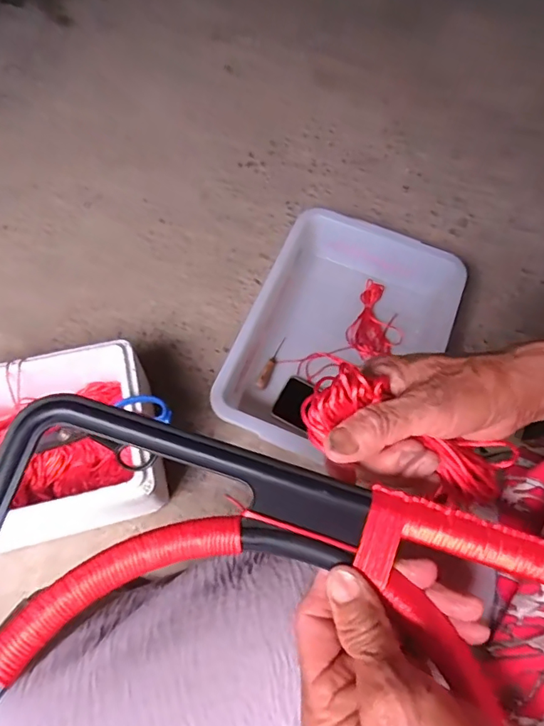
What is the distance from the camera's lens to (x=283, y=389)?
2.606 feet

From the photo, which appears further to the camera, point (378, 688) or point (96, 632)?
point (96, 632)

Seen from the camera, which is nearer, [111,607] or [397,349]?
[111,607]

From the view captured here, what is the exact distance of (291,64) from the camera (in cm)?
119.4

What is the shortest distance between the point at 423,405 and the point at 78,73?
131.0 cm

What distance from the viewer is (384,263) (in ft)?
2.88

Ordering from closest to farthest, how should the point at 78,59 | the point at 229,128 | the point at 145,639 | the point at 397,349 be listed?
1. the point at 145,639
2. the point at 397,349
3. the point at 229,128
4. the point at 78,59

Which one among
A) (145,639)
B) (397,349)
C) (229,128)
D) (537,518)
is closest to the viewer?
(145,639)

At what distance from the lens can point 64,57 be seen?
3.966ft

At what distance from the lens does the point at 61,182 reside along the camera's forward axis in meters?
1.01

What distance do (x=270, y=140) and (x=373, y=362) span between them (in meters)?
0.94

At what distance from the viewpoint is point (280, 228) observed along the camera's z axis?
0.97 m

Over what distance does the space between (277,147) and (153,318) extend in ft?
1.65

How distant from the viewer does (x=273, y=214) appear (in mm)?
988

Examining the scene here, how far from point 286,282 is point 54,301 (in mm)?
425

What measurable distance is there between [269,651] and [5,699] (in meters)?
0.12

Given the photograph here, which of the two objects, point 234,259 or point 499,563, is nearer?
point 499,563

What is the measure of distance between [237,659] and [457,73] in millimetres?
1379

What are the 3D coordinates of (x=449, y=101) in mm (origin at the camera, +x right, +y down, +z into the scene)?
(424, -623, 1163)

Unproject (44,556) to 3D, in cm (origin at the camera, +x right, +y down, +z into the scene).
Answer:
(-32.2, 27.4, 69.0)

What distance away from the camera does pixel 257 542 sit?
0.25 metres

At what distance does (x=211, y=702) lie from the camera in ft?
0.78

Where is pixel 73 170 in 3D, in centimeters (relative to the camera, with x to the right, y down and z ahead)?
(-42.1, -40.8, 103.0)
